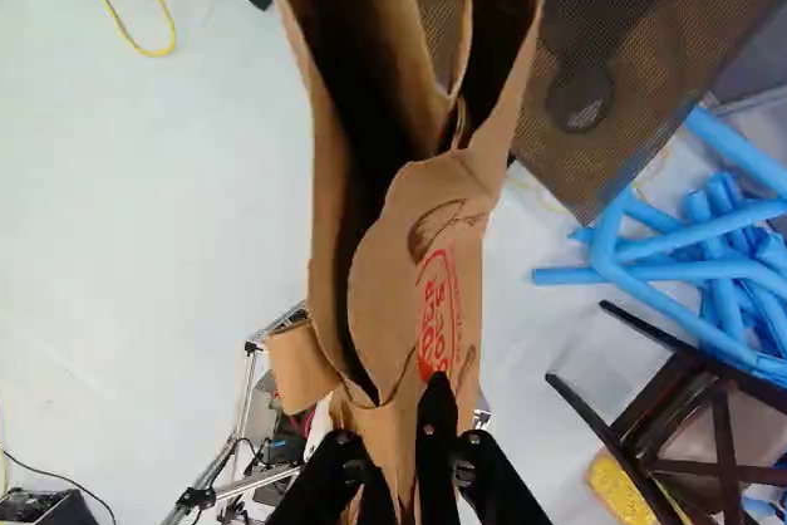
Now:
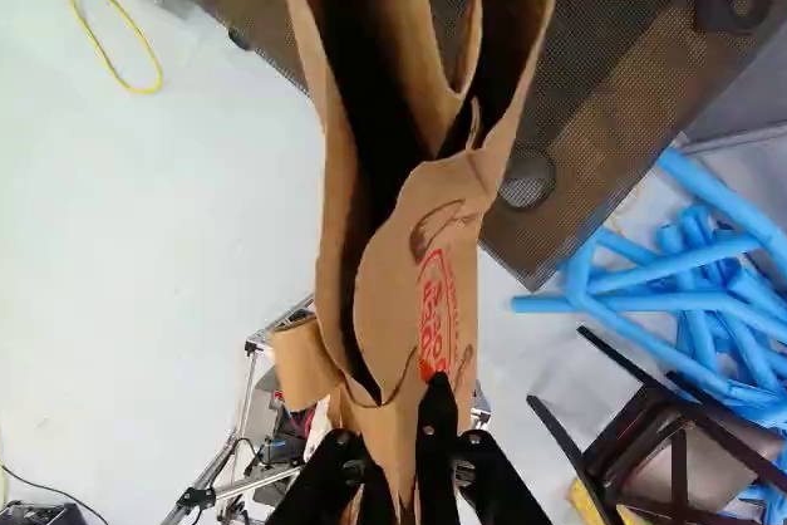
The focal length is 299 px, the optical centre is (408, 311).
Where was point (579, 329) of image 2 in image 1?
[601, 303]
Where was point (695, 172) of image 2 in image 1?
[725, 135]
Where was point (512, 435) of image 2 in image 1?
[528, 417]
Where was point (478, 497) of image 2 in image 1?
on the gripper
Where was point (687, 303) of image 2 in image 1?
[714, 271]
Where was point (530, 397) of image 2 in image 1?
[549, 375]
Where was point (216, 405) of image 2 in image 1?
[225, 384]
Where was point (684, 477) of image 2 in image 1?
[729, 437]
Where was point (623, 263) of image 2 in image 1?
[648, 232]
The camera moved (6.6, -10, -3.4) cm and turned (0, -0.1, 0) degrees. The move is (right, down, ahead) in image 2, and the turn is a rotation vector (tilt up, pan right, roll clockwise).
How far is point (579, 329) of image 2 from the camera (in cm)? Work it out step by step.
In image 1: (601, 303)
Lens distortion: small
With the camera's turn undone = (601, 303) rotated by (0, 0.1, 0) degrees = (602, 303)
Disparity in y = 303 - 329 = -26 px
Pixels from centre = 303 - 311 = -8 px
Depth = (focal length * move down - pixels from centre * move ahead) / disparity = (299 * (-10) - (-8) * (-3.4)) / (-26) = (-2990 - 27.2) / (-26) = -3017.2 / (-26) = 116.0 cm
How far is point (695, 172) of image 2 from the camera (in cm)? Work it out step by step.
In image 1: (725, 135)
Lens distortion: too large to triangulate
Estimated depth ≈ 82.3 cm
